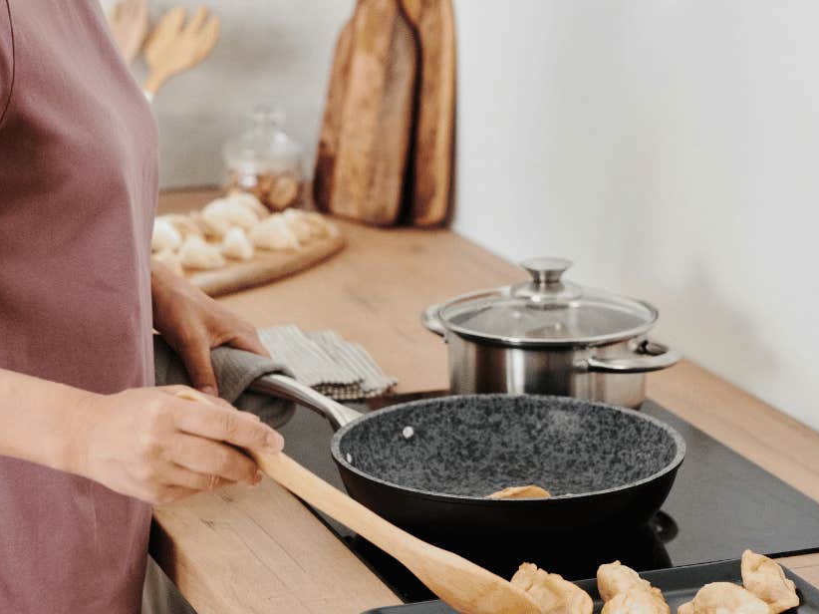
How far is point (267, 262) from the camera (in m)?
2.174
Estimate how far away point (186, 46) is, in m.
2.531
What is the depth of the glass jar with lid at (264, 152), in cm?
245.5
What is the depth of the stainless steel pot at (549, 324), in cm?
164.7
